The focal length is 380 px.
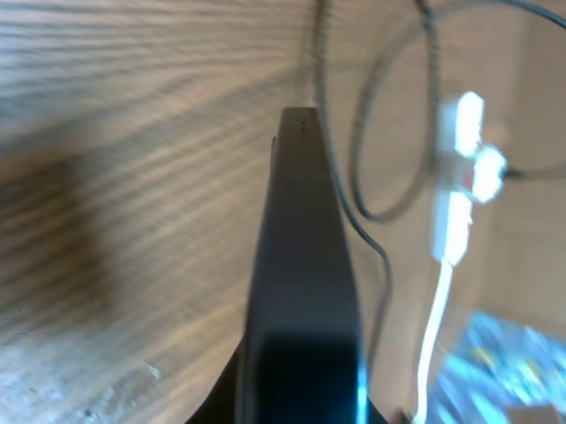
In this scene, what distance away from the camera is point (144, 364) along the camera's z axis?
0.603 ft

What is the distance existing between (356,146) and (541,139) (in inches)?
22.07

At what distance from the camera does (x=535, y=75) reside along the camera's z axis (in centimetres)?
65.7

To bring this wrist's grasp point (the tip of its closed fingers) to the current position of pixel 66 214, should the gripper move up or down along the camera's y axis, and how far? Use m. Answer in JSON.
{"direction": "up", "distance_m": 0.033}

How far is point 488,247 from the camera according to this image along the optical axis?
2.600ft

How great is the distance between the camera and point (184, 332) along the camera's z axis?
0.199m

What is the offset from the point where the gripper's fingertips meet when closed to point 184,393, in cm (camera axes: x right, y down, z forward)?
(-5.1, 6.6, 11.3)

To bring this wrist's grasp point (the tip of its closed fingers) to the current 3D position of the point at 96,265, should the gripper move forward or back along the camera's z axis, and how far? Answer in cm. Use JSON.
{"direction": "forward", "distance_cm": 5.9}

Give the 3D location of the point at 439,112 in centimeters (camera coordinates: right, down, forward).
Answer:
(16.8, -10.7, 41.5)

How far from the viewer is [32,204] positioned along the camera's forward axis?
0.132 metres

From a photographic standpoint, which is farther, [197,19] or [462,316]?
[462,316]

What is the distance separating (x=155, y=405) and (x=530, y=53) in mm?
760

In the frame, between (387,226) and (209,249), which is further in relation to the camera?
(387,226)

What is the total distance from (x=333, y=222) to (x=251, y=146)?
0.146 meters

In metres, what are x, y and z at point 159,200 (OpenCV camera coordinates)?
(-0.056, -0.005, 0.172)

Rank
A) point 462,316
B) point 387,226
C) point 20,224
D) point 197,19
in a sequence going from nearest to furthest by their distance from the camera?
point 20,224 < point 197,19 < point 387,226 < point 462,316

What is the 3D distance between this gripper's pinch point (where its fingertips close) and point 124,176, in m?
0.100

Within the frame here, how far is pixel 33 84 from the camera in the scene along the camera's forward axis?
125 mm

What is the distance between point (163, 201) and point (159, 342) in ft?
0.233

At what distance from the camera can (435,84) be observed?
1.291ft

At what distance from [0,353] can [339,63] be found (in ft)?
0.784

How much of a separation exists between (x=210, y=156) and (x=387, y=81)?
0.622 ft

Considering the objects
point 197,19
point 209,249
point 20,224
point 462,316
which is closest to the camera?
point 20,224

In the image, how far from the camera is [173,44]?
0.529 feet

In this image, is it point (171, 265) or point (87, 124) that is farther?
point (171, 265)

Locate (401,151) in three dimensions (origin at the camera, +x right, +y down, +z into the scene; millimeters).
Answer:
(111, -57, 361)

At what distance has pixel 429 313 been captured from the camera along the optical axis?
55.6cm
